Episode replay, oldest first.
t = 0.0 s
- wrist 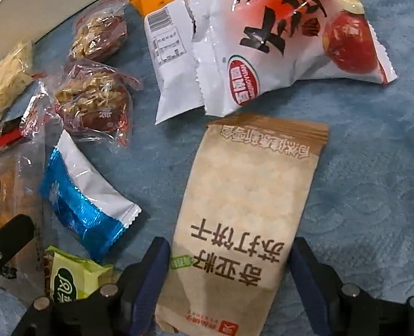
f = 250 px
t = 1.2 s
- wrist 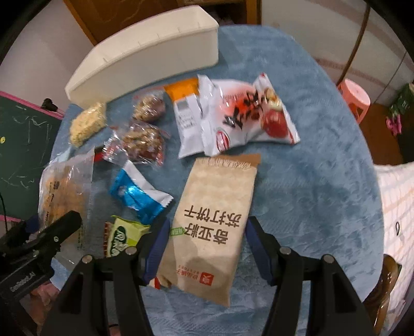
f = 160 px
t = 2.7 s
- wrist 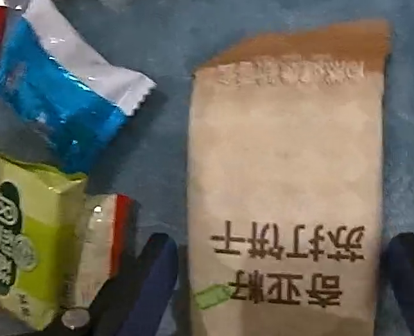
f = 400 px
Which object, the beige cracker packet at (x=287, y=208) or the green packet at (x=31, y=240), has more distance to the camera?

the green packet

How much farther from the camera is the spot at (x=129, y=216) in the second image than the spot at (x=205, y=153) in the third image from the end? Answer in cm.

5.7 cm

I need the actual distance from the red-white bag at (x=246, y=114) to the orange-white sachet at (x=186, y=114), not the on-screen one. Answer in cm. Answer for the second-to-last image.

7.7 cm

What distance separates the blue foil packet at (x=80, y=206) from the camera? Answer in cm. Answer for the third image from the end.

12.5 cm

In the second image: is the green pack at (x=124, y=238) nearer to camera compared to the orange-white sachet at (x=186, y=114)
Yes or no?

yes

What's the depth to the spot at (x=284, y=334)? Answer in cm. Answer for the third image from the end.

10.6 cm

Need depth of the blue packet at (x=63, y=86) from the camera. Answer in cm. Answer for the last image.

13.4 cm

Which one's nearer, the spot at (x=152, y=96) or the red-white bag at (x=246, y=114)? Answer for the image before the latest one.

the red-white bag at (x=246, y=114)

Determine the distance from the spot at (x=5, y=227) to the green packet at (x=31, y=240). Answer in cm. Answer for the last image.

1.4 cm

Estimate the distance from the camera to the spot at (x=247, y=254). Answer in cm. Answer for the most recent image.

11.2 cm

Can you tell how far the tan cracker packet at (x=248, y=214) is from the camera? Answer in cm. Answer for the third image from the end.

10.9 cm

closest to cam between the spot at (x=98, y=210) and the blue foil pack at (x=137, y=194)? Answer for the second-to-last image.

the blue foil pack at (x=137, y=194)

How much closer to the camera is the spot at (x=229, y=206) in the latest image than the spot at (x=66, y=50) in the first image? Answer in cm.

7.1 cm

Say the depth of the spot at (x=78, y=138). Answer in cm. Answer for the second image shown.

21.5 cm

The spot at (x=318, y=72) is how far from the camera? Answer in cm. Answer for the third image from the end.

11.3 cm

